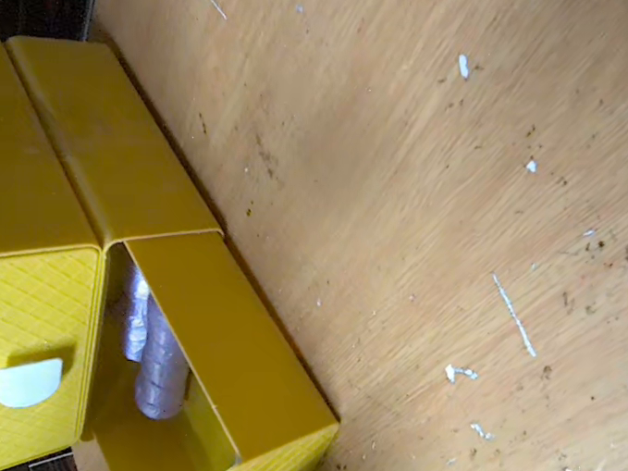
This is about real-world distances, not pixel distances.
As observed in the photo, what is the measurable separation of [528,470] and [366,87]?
0.530 feet

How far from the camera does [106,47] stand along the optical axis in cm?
48.8

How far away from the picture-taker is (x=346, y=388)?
30.9cm

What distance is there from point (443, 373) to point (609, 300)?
0.268 ft

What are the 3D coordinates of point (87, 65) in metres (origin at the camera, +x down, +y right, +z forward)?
(-0.109, -0.157, 0.460)

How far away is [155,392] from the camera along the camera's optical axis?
426 mm

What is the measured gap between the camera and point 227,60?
37.0cm

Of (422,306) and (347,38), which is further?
(347,38)

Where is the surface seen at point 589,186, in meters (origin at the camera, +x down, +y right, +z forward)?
(-0.014, 0.088, 0.195)

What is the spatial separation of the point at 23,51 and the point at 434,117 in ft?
1.050

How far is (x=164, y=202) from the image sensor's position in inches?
15.13

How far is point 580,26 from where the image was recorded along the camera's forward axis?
0.193 meters

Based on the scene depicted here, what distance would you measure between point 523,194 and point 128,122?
0.293 m

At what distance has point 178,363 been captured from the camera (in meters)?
0.418

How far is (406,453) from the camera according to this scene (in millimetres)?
278

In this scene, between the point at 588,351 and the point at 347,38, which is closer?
the point at 588,351

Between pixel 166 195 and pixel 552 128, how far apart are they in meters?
0.251

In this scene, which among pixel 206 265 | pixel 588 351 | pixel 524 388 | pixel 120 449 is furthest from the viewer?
pixel 120 449

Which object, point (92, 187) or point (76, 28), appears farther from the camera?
point (76, 28)

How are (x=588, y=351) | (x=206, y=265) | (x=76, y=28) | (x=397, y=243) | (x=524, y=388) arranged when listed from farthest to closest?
(x=76, y=28), (x=206, y=265), (x=397, y=243), (x=524, y=388), (x=588, y=351)

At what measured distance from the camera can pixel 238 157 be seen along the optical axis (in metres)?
0.371

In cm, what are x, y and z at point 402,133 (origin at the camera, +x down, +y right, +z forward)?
(-3.8, 3.8, 26.0)

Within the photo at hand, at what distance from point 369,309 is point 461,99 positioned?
101 millimetres
